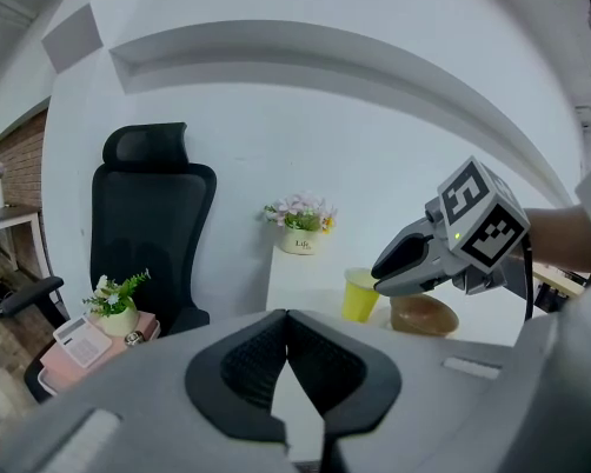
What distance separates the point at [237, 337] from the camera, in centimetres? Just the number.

7.4

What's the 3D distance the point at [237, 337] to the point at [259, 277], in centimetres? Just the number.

63.5

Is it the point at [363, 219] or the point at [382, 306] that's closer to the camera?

point at [382, 306]

